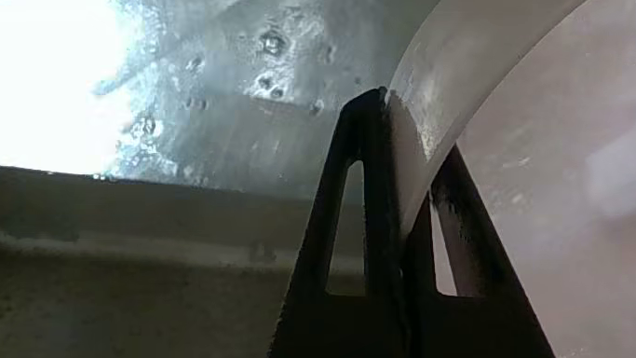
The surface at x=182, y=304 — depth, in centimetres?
38.0cm

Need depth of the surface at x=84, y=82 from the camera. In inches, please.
13.9in

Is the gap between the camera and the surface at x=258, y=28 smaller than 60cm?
yes

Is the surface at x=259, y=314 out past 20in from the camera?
no

